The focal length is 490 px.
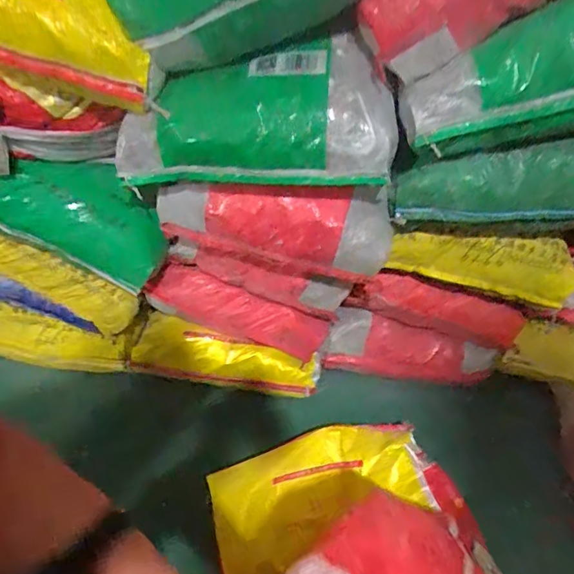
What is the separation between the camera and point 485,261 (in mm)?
778

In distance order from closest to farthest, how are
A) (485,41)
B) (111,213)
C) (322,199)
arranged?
(485,41), (322,199), (111,213)

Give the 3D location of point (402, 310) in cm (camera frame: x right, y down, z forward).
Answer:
(21.3, 4.3, 89.5)

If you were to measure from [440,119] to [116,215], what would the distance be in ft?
1.622

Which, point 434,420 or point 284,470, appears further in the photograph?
point 434,420

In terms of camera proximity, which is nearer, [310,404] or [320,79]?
[320,79]

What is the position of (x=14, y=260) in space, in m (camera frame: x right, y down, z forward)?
(-0.470, -0.045, 0.839)

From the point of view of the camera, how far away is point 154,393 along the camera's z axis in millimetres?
1027

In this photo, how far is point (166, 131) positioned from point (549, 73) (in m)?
0.449

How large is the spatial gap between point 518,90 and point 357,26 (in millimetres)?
199

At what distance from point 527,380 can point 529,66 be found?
64.7 centimetres

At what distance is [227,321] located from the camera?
91.4cm

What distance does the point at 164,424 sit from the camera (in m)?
1.037

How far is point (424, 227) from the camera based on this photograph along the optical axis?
75.4 cm

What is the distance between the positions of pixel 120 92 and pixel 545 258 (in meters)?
0.665

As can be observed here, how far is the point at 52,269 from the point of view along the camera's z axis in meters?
0.838

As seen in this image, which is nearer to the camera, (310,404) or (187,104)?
(187,104)

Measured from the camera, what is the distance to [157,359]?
97.4 centimetres

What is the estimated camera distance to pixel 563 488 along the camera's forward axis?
788 millimetres

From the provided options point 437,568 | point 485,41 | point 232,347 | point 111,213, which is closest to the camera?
point 437,568

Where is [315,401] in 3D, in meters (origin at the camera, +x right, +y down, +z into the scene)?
(0.060, 0.238, 1.011)

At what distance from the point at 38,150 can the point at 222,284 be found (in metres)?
0.354

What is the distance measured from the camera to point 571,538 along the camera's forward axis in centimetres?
75.3
